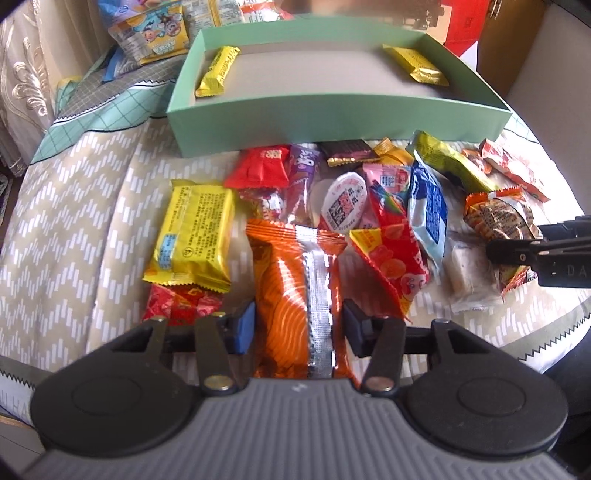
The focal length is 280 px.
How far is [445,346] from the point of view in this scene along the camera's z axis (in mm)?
74

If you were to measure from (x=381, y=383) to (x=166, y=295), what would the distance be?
0.485 ft

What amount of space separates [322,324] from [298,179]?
0.123 metres

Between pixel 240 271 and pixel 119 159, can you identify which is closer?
pixel 240 271

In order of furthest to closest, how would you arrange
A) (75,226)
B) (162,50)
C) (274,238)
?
(162,50) → (75,226) → (274,238)

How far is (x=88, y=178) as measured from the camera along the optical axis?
238 millimetres

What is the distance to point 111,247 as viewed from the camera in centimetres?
19.9

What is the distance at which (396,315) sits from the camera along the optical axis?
0.168 m

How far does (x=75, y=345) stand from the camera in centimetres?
15.6

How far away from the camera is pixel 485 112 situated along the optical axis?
235mm

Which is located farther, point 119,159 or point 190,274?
point 119,159

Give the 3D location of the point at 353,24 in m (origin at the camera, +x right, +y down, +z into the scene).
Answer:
(0.089, -0.338, 0.333)

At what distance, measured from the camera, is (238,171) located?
0.214 m

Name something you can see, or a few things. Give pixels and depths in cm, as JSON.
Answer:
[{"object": "yellow packet", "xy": [195, 232], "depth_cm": 18.6}, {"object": "gold packet", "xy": [417, 66], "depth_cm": 32.0}, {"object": "orange snack bag", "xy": [291, 295], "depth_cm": 13.0}, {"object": "yellow bar", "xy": [218, 70], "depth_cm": 29.3}, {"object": "mint-green box", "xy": [332, 114], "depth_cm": 23.0}]

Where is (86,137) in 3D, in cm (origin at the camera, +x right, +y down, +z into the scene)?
(-26.7, -12.6, 25.4)

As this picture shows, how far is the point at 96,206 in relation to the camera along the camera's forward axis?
220 millimetres

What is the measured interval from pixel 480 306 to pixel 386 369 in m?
0.165

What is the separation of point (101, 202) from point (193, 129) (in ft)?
0.397
